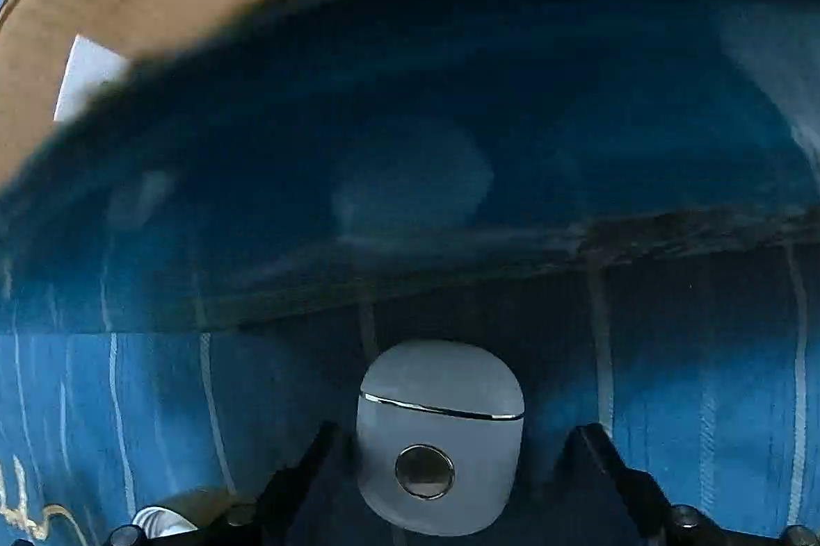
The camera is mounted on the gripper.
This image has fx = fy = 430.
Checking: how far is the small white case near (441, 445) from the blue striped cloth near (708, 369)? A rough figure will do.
8cm
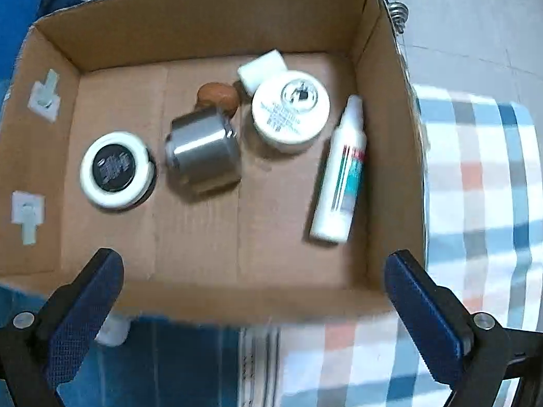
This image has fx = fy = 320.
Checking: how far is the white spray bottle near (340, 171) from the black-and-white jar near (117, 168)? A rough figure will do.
19cm
